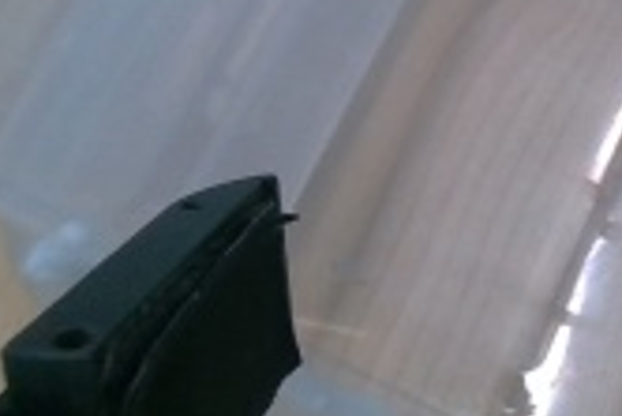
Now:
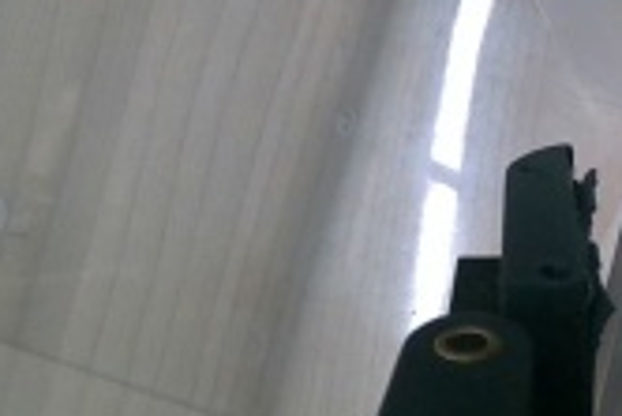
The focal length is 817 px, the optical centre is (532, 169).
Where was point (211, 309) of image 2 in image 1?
[494, 356]
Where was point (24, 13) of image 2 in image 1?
[387, 130]
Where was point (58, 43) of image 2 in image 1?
[408, 153]
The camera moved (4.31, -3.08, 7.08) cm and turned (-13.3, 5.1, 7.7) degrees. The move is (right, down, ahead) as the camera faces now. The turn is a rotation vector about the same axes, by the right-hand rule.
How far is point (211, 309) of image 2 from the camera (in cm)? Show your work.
Match in image 1: (494, 356)
Lens distortion: small
Without the rotation = (494, 356) rotated by (13.3, -5.1, -7.7) degrees = (435, 172)
Parallax in x = 435 - 211 = 224 px
Pixels from centre = 435 - 532 = -97 px
Depth = (focal length · move right - pixels from centre · move ahead) / parallax = (817 · 4.31 - (-97) · 7.08) / 224 = (3521.27 - (-686.76)) / 224 = 4208.03 / 224 = 18.8 cm
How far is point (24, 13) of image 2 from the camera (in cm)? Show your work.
Match in image 1: (387, 130)
Lens distortion: small
Without the rotation = (387, 130) rotated by (13.3, -5.1, -7.7) degrees = (286, -42)
Parallax in x = 286 - 24 = 262 px
Pixels from centre = 286 - 532 = -246 px
Depth = (focal length · move right - pixels from centre · move ahead) / parallax = (817 · 4.31 - (-246) · 7.08) / 262 = (3521.27 - (-1741.68)) / 262 = 5262.95 / 262 = 20.1 cm
